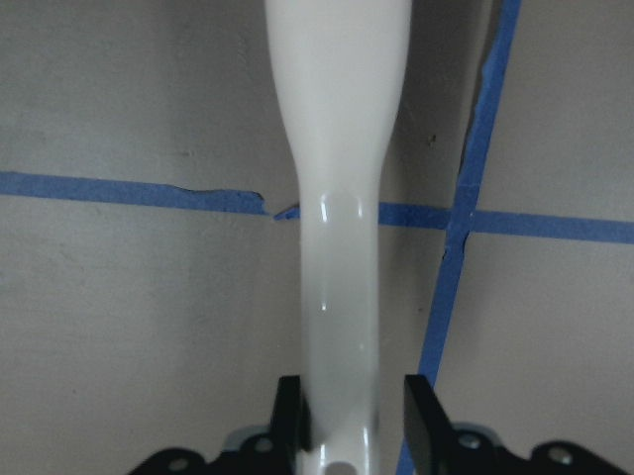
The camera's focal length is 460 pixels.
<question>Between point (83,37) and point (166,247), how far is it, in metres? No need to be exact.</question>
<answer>about 0.09 m</answer>
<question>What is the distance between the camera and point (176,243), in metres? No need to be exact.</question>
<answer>about 0.20 m</answer>
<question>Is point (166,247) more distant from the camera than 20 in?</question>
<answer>no</answer>
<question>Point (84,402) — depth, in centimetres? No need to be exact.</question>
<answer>about 23 cm</answer>
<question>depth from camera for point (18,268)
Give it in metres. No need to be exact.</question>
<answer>about 0.20 m</answer>
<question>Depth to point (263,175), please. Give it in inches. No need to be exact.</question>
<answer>about 7 in</answer>
